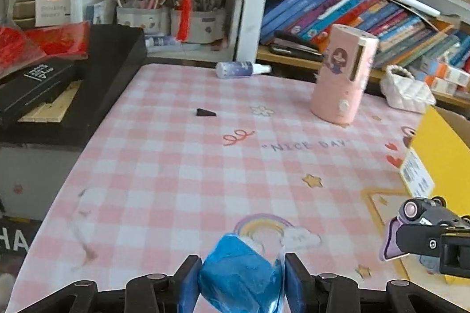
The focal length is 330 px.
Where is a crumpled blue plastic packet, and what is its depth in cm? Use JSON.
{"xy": [244, 286], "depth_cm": 12.9}
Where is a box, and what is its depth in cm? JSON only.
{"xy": [451, 172], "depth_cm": 33.5}
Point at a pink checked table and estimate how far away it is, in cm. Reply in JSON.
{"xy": [198, 178], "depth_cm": 38.7}
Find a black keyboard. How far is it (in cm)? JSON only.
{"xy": [84, 89], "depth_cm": 47.6}
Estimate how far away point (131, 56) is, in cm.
57.4
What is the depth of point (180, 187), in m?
0.37
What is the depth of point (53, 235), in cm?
28.4
